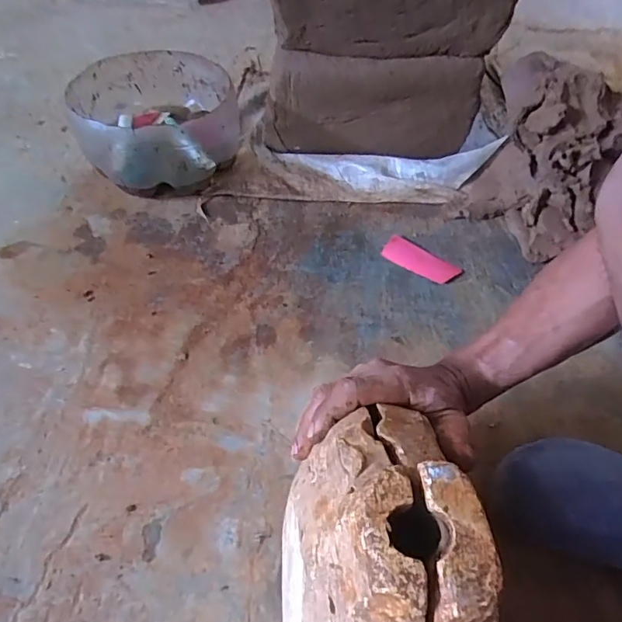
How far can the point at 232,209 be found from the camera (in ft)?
2.486

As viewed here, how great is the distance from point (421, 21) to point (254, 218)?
0.345 meters

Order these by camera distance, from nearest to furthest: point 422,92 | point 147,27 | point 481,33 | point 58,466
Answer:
point 58,466 < point 481,33 < point 422,92 < point 147,27

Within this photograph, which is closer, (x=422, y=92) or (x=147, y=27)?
(x=422, y=92)

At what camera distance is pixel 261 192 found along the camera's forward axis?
2.486 ft

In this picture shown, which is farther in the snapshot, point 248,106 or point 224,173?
point 248,106

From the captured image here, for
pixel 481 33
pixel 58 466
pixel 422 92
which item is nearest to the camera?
pixel 58 466

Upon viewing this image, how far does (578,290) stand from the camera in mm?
393

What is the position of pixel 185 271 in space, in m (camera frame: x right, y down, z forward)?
(-0.170, -0.054, 0.663)

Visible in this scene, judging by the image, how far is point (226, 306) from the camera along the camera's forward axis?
631mm

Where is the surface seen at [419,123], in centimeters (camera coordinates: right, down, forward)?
(17.1, -29.4, 76.6)

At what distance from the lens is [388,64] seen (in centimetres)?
68.7

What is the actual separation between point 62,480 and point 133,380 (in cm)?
12.5

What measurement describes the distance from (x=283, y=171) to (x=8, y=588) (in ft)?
2.101

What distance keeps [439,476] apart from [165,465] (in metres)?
0.353

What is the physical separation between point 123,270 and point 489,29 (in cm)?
58.7

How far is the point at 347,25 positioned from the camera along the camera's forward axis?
0.643 meters

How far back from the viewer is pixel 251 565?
443 mm

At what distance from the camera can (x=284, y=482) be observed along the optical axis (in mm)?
492

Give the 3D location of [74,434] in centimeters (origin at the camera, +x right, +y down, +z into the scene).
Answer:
(-25.3, 13.2, 51.7)

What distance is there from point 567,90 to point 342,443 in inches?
23.44

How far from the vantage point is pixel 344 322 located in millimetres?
617

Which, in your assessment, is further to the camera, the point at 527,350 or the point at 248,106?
the point at 248,106
